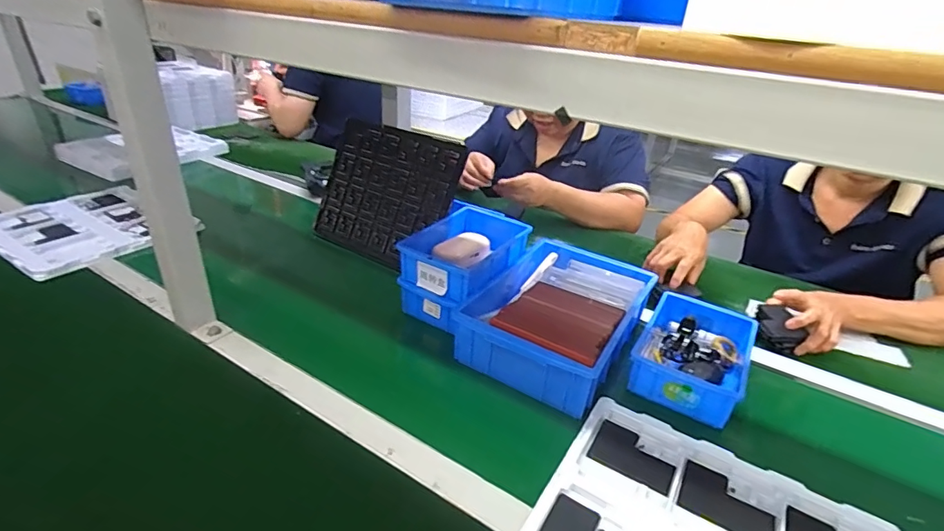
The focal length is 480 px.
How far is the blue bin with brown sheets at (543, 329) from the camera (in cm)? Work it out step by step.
Edge pixels: (457, 312), (603, 382)
True size ≈ 24.4 cm
Size in pixels = √((603 − 457)² + (382 − 312)²) = 162 px
Distance from the camera = focal length × true size / size in pixels = 480 × 24.4 / 162 = 72.3 cm
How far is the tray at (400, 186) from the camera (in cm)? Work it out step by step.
Edge pixels: (412, 131), (373, 260)
True size ≈ 26.2 cm
Size in pixels = √((412 − 373)² + (260 − 131)²) = 135 px
Distance from the camera = focal length × true size / size in pixels = 480 × 26.2 / 135 = 93.2 cm
